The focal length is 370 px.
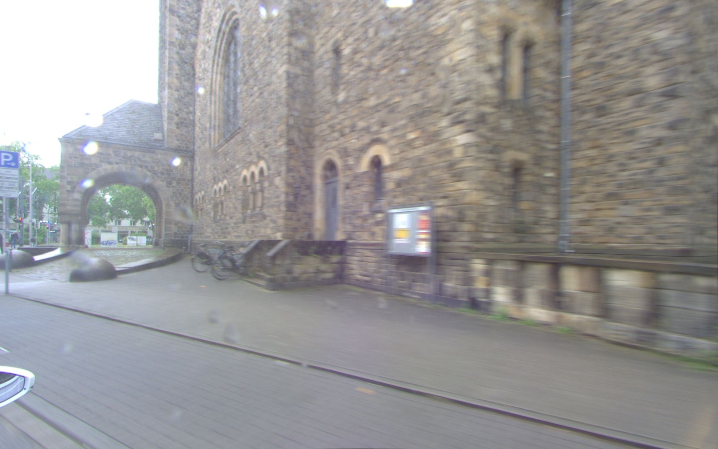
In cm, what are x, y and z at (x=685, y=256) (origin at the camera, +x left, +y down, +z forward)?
(-596, 44, 670)

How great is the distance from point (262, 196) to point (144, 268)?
19.1 feet

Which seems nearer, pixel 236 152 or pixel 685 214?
pixel 685 214

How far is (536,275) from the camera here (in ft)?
18.8

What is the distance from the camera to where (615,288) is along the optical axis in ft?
15.8

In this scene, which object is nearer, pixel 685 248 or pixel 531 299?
pixel 531 299

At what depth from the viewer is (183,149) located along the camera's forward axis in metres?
24.9

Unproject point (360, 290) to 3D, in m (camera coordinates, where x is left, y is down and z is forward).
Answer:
(-0.03, 1.46, 9.34)

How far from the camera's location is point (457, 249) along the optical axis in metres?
7.10

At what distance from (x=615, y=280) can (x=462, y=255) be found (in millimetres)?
2582

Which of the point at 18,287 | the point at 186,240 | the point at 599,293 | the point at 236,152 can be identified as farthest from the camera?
the point at 186,240

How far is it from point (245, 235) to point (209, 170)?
825 centimetres

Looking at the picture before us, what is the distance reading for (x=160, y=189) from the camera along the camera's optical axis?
24.1 m

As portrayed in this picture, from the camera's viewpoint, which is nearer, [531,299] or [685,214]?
[531,299]

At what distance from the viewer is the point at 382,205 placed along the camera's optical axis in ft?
31.1

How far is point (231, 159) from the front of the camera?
56.8 feet

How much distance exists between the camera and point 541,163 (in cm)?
827

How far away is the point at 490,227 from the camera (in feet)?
23.8

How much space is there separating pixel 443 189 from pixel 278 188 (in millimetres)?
6608

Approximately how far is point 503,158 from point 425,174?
5.35ft

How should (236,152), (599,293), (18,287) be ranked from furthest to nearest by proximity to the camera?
(236,152)
(18,287)
(599,293)

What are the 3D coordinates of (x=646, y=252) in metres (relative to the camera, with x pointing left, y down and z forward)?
(-5.63, 0.39, 7.20)

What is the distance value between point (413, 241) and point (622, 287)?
12.5 feet
